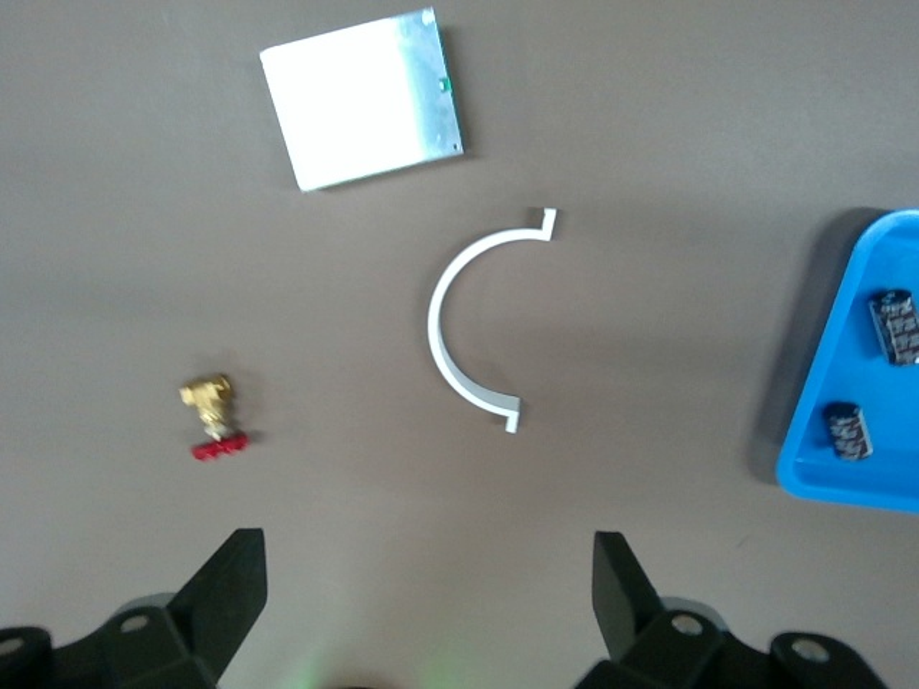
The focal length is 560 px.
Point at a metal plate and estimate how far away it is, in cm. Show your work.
Pixel: (362, 94)
Edges: (280, 122), (450, 79)
Size in pixels = sqrt((450 - 280)**2 + (122 - 79)**2) = 175 px
Physical size ~ 12.9 cm
Distance = focal length * physical size / size in pixels = 560 * 12.9 / 175 = 41.3 cm
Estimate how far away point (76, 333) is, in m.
0.51
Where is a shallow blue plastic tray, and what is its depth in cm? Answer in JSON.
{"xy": [850, 369], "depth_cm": 49.7}
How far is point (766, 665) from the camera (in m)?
0.10
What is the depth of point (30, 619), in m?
0.63
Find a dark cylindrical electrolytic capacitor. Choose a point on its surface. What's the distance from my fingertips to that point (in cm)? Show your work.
Where the fingertips would meet: pixel (429, 561), depth ~ 16.4 cm
Dark cylindrical electrolytic capacitor: pixel (843, 416), depth ~ 48.5 cm
Ahead = object depth - fingertip depth = 48.5 - 16.4 = 32.1 cm
Right of the fingertips ~ 34.4 cm
Down from the fingertips ~ -0.4 cm
Total distance = sqrt(ahead**2 + right**2 + down**2) = sqrt(32.1**2 + 34.4**2 + (-0.4)**2) = 47.1 cm
